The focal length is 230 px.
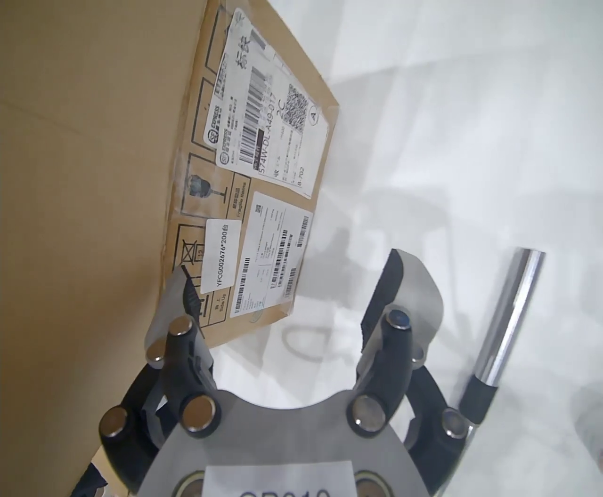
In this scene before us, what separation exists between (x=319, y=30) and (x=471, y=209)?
0.252 metres

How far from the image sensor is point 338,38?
0.754 feet

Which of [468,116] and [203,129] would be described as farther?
[468,116]

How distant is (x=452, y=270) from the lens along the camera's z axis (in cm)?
18.3

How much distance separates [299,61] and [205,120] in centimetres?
9.9

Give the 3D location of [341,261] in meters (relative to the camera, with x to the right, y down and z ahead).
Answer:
(0.045, 0.016, 0.234)

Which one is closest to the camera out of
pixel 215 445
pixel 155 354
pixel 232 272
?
pixel 215 445

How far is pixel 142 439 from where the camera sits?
64 millimetres

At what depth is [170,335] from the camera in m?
0.080

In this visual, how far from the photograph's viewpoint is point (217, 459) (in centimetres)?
4.8

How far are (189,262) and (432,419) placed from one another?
0.440 ft

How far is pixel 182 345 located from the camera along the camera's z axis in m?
0.077

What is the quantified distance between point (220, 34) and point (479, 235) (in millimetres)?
220

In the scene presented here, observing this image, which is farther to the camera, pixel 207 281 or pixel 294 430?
pixel 207 281

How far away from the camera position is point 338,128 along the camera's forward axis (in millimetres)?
232

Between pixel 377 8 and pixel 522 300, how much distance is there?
298 mm

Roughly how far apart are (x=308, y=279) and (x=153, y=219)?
174mm

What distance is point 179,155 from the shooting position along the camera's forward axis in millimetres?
115

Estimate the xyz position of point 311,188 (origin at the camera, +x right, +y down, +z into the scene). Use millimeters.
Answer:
(14, -57, 226)

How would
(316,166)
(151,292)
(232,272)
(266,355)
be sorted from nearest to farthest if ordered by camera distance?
(151,292) < (232,272) < (316,166) < (266,355)

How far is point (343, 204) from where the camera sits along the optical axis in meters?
0.231

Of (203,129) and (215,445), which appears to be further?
(203,129)

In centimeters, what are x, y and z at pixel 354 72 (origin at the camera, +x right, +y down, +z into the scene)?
(5.9, -17.8, 22.2)
